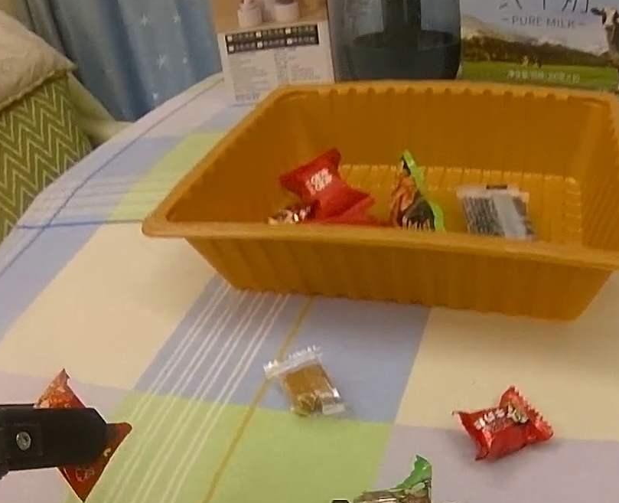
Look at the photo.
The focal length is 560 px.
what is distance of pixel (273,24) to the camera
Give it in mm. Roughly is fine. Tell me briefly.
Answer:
Somewhere near 625 millimetres.
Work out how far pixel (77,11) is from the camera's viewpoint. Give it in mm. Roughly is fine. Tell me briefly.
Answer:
I'd estimate 1364 millimetres.
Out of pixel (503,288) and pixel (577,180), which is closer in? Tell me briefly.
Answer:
Pixel (503,288) is nearer.
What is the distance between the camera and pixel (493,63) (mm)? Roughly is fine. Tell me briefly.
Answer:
572 millimetres or so.
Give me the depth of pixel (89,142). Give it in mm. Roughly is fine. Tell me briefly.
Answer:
Looks like 1306 millimetres.
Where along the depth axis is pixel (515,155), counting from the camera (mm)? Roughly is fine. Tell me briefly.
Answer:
Roughly 418 millimetres from the viewpoint.
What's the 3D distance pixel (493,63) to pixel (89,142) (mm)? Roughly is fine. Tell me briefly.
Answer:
roughly 1031 millimetres
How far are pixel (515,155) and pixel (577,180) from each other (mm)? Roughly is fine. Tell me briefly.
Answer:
About 51 millimetres, straight-line.
